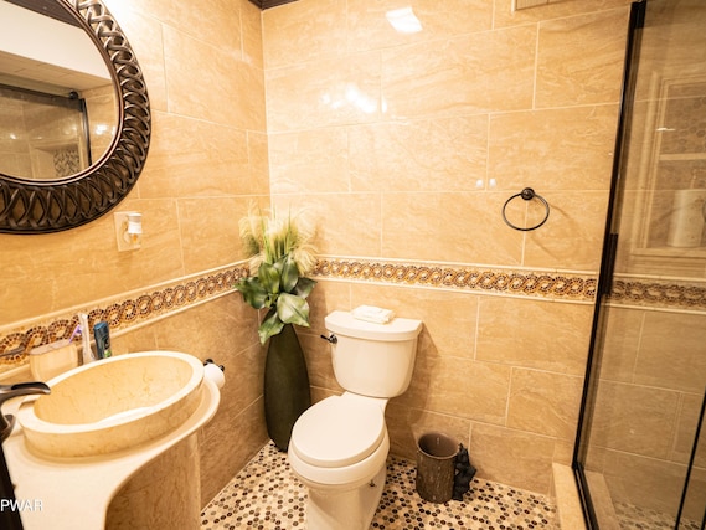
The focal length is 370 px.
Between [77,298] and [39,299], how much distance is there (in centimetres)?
10

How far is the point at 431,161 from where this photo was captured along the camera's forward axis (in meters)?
1.66

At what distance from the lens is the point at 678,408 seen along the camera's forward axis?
3.72 ft

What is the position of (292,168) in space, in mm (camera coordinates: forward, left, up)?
(1935, 321, 509)

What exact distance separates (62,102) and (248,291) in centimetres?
98

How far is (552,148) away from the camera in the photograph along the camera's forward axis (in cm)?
147

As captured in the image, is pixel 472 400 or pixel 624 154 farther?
pixel 472 400

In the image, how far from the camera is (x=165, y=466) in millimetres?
945

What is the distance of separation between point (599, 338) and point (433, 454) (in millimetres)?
931

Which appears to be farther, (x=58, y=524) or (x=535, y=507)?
(x=535, y=507)

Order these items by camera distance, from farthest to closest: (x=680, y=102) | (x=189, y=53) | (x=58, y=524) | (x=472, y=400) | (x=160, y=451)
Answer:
(x=472, y=400), (x=189, y=53), (x=680, y=102), (x=160, y=451), (x=58, y=524)

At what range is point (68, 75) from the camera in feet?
3.58

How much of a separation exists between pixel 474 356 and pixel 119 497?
1.42m

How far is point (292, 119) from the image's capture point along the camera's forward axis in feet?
6.19

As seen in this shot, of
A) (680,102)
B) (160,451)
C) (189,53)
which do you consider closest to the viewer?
(160,451)

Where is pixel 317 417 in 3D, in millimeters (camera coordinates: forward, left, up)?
(1544, 152, -640)

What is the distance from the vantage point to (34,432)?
2.47ft

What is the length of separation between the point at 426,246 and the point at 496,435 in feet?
3.13

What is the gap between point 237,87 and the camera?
1.73 metres

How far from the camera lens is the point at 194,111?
4.96 feet

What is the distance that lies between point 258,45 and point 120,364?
1.62 m

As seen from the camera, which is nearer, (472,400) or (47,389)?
(47,389)

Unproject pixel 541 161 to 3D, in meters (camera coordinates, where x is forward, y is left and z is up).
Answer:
(1.50, -0.76, 0.41)
